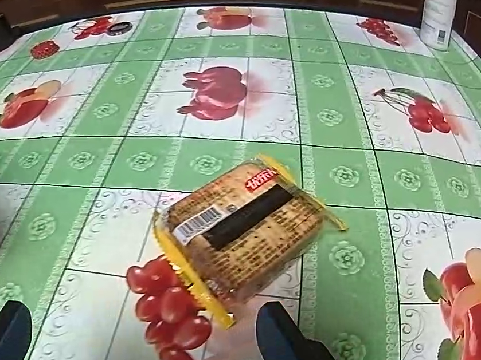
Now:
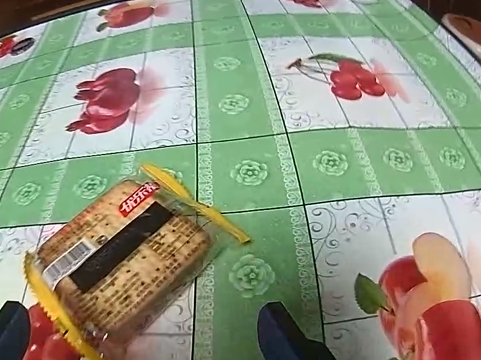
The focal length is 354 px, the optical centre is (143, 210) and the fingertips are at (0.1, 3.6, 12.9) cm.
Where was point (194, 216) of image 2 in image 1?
[309, 201]
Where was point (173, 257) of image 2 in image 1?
[294, 230]
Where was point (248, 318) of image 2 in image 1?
[344, 292]
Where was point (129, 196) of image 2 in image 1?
[253, 175]
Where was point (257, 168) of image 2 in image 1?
[351, 174]
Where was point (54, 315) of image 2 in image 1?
[179, 268]
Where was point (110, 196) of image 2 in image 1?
[236, 174]
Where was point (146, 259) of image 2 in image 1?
[272, 229]
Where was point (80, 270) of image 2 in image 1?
[212, 231]
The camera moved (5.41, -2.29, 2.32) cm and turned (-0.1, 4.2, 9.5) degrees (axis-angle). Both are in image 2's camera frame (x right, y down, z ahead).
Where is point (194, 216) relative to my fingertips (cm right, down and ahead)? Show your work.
Match in image 1: (309, 201)
Lens distortion: too large to triangulate
Depth ≈ 16.9 cm
Right of the camera = (x - centre x) * depth / focal length = (194 - 143) * 16.9 / 354 = 2.4 cm
Down from the camera = (y - centre y) * depth / focal length = (216 - 210) * 16.9 / 354 = 0.3 cm
Offset = (right, down, depth) - fingertips = (2.4, 0.3, 16.9) - (0.1, 3.6, 12.9) = (2.3, -3.3, 4.0) cm
Between the fingers? no
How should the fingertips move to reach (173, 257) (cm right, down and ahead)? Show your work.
Match in image 1: (294, 230)
Lens distortion: too large to triangulate
Depth ≈ 15.7 cm
Right of the camera = (x - centre x) * depth / focal length = (173 - 143) * 15.7 / 354 = 1.3 cm
Down from the camera = (y - centre y) * depth / focal length = (257 - 210) * 15.7 / 354 = 2.1 cm
Offset = (right, down, depth) - fingertips = (1.3, 2.1, 15.7) - (0.1, 3.6, 12.9) = (1.2, -1.5, 2.8) cm
Between the fingers? no
